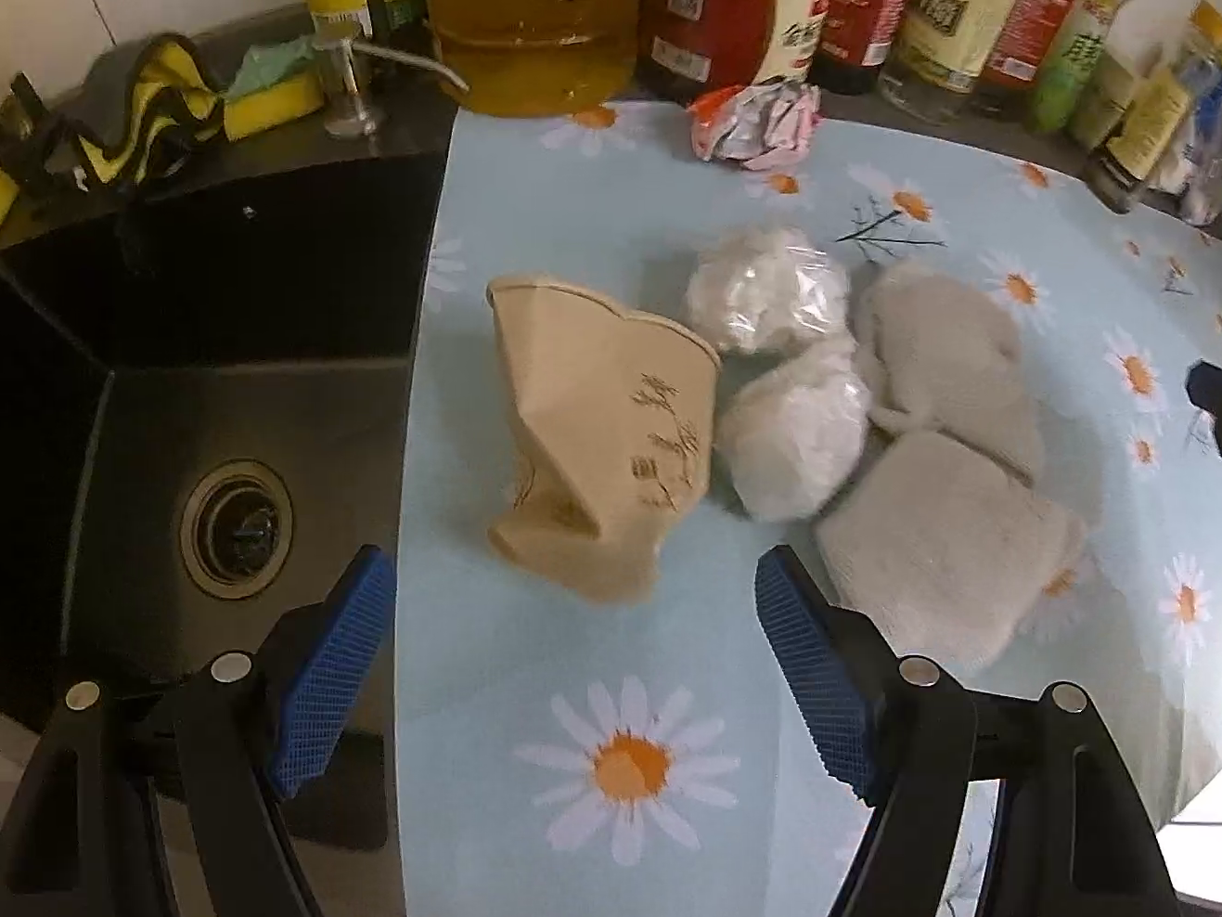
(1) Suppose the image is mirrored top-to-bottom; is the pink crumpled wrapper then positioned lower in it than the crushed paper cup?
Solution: Yes
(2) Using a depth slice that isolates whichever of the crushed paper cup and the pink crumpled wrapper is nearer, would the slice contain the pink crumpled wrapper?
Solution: No
